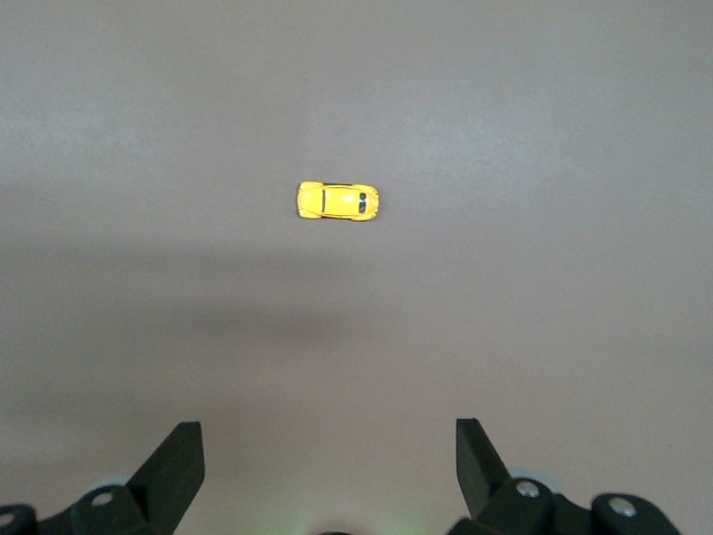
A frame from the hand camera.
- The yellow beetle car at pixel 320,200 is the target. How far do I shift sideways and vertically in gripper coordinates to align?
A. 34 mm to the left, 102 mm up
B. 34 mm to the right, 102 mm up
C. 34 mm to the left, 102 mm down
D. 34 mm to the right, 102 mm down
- A. 34 mm to the left, 102 mm up
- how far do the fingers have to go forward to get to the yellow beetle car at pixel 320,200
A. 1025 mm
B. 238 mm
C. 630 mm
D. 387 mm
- D. 387 mm
